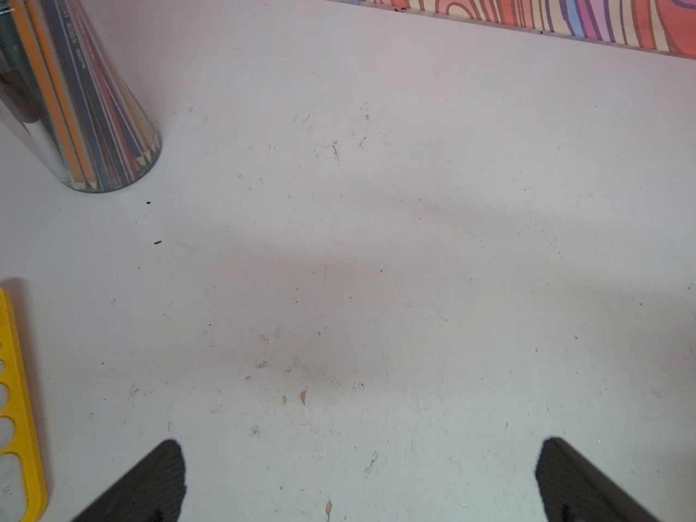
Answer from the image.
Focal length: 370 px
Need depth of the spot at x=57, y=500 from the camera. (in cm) 21.4 cm
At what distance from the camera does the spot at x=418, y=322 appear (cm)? 27.0 cm
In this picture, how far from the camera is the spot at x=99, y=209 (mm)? 288 mm
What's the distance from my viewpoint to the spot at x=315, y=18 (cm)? 40.0 cm
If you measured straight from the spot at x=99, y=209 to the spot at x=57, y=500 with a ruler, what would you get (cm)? 18.2 cm
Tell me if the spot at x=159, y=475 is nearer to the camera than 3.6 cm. No
